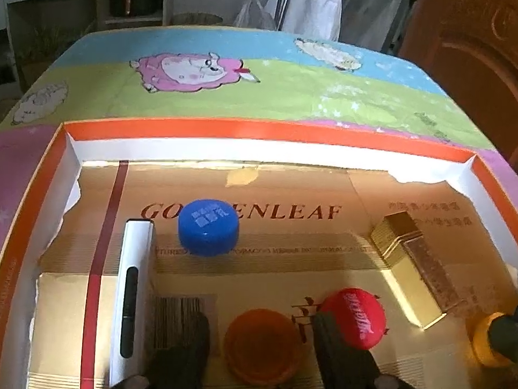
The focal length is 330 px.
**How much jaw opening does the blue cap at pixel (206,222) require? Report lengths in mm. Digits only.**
28

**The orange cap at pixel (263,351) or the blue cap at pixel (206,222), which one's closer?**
orange cap

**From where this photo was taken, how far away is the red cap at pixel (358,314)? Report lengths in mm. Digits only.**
133

